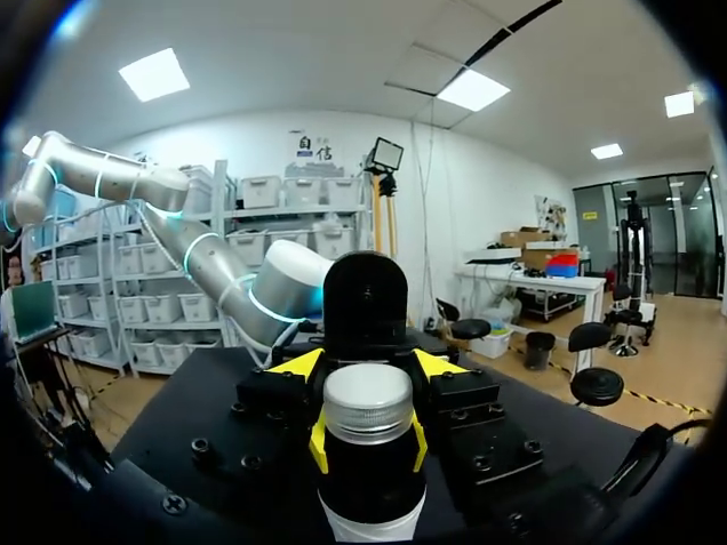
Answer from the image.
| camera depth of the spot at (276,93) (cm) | 164.8 |
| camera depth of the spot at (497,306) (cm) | 249.0 |
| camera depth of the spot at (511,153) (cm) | 279.3 |
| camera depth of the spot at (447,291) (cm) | 257.7 |
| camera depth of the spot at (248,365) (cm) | 49.4 |
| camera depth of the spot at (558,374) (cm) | 128.5 |
